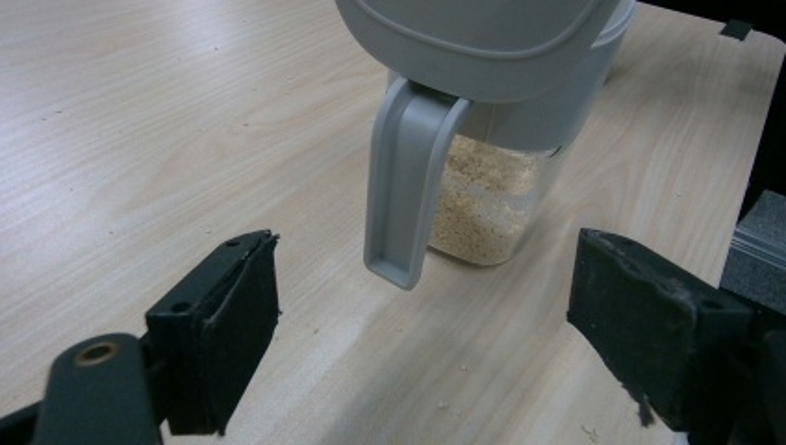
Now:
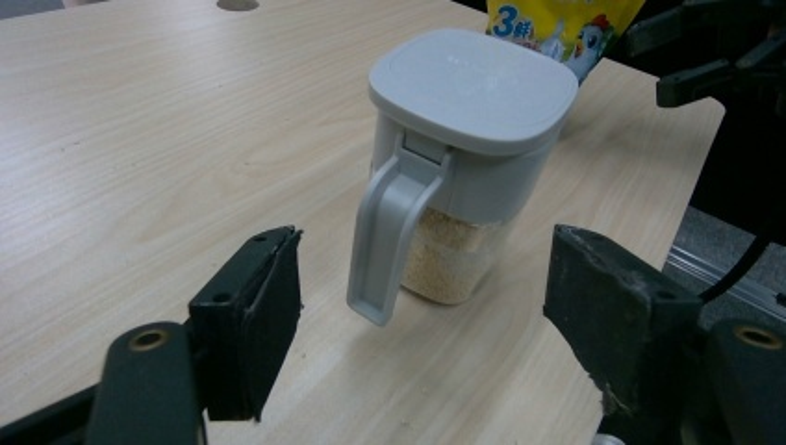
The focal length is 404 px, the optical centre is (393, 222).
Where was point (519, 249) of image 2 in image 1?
[564, 202]
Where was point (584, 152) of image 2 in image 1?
[628, 97]
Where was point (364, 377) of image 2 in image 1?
[389, 353]
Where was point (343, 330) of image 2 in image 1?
[362, 300]
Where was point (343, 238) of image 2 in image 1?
[358, 198]
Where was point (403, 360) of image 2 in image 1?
[435, 332]
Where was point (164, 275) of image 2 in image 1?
[152, 246]
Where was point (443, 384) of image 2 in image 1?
[487, 359]
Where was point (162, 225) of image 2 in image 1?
[151, 192]
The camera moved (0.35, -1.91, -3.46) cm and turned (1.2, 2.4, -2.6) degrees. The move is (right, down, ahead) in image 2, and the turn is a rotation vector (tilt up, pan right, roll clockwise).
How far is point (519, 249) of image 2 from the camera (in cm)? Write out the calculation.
Match in image 1: (564, 202)
Lens distortion: small
Without the rotation = (564, 202) rotated by (-1.2, -2.4, 2.6) degrees = (545, 218)
Shift in y = 218 - 249 = -31 px
Pixels from centre = 218 - 222 = -4 px
Depth = (focal length * move down - pixels from centre * move ahead) / shift = (404 * (-1.91) - (-4) * (-3.46)) / (-31) = (-771.64 - 13.84) / (-31) = -785.48 / (-31) = 25.3 cm
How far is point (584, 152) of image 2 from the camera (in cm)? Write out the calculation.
Match in image 1: (628, 97)
Lens distortion: small
Without the rotation = (628, 97) rotated by (-1.2, -2.4, 2.6) degrees = (610, 119)
Shift in y = 119 - 152 = -33 px
Pixels from centre = 119 - 222 = -103 px
Depth = (focal length * move down - pixels from centre * move ahead) / shift = (404 * (-1.91) - (-103) * (-3.46)) / (-33) = (-771.64 - 356.38) / (-33) = -1128.02 / (-33) = 34.2 cm
